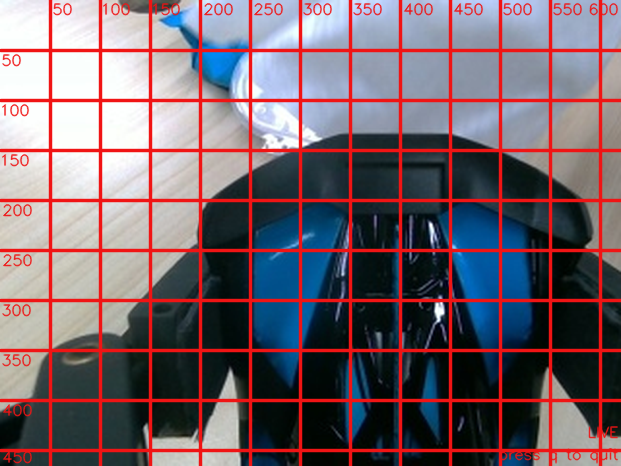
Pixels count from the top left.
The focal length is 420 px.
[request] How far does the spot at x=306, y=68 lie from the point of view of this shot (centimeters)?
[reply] About 24.4 cm
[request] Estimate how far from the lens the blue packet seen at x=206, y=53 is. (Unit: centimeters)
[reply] About 27.2 cm
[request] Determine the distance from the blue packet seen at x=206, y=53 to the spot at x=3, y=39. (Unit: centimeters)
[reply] About 16.1 cm
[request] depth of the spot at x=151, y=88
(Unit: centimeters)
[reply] About 29.0 cm
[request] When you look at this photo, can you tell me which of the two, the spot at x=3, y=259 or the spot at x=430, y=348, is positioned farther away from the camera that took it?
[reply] The spot at x=3, y=259
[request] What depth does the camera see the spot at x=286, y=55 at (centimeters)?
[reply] About 24.6 cm
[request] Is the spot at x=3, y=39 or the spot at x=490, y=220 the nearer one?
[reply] The spot at x=490, y=220
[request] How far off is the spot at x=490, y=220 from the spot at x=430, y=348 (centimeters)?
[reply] About 2.5 cm
